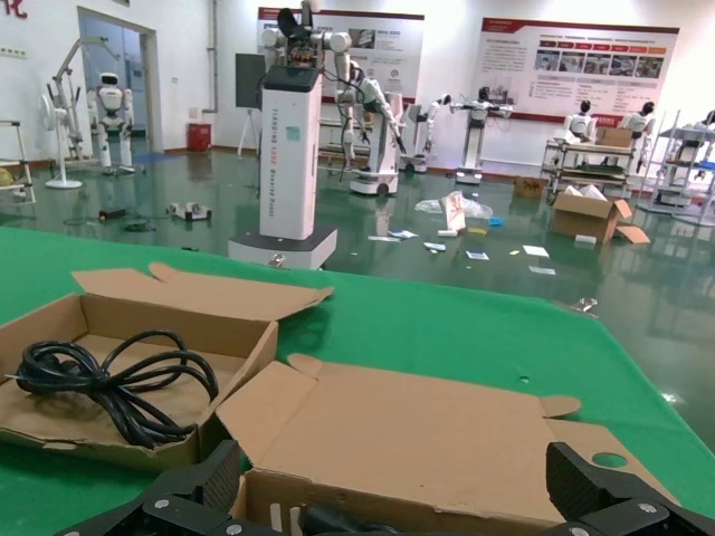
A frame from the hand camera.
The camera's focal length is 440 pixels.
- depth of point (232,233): 371.2 cm
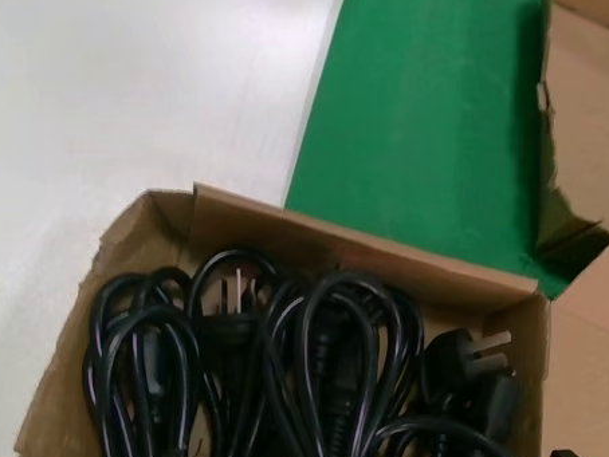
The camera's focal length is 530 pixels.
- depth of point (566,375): 25.2 cm
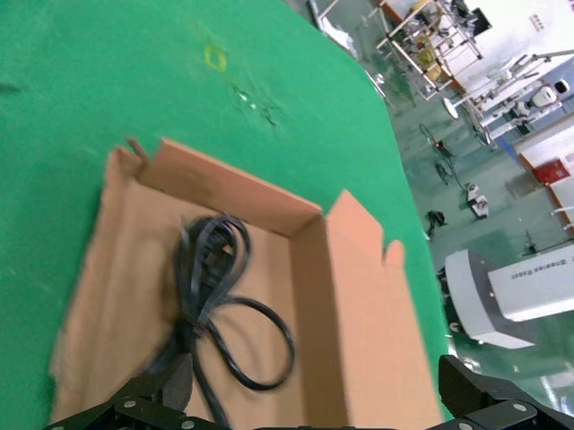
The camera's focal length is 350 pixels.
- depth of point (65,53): 31.0 cm
